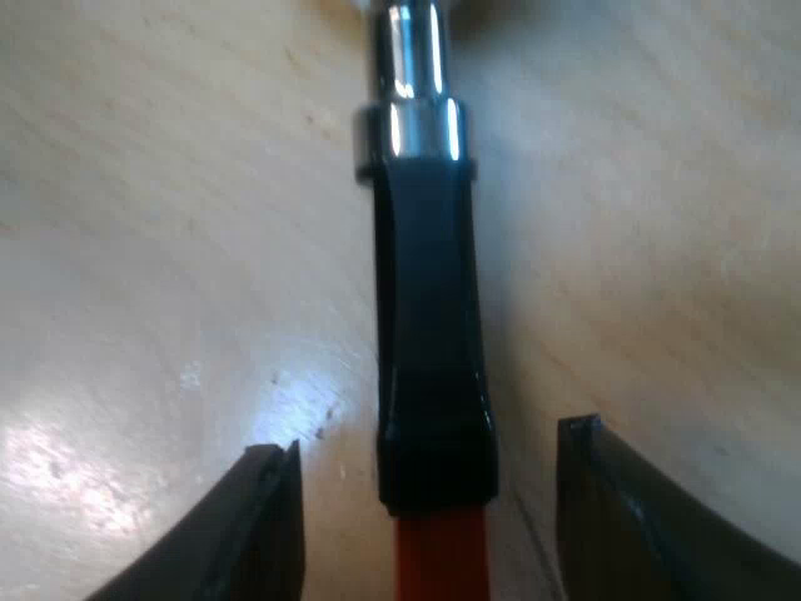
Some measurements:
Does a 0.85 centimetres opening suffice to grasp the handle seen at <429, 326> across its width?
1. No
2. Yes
1. No
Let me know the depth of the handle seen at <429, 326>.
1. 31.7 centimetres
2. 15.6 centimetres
2. 15.6 centimetres
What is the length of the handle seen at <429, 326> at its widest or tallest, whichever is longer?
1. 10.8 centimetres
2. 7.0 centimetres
2. 7.0 centimetres
